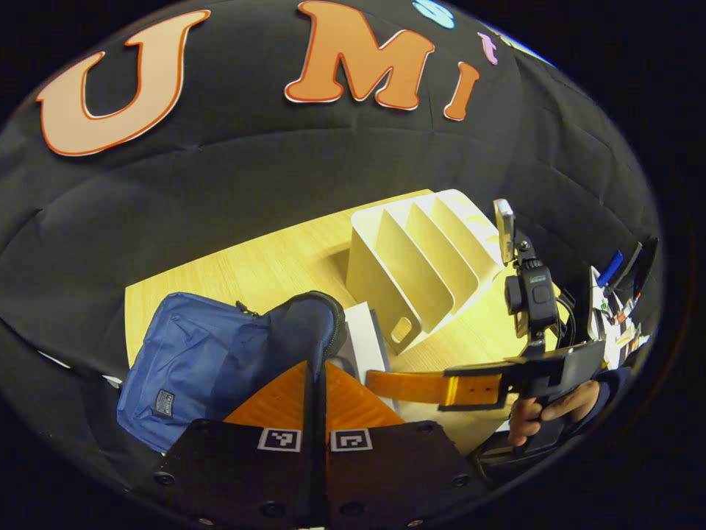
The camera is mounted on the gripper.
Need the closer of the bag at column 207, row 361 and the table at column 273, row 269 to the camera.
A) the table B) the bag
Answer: B
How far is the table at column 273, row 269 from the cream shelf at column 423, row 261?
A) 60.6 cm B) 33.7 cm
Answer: B
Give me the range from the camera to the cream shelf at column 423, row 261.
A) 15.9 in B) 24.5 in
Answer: A
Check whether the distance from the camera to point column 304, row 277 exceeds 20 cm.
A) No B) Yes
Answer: B
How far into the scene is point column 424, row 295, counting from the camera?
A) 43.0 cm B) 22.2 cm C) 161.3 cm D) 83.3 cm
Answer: A
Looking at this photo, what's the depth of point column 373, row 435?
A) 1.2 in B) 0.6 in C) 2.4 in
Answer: C
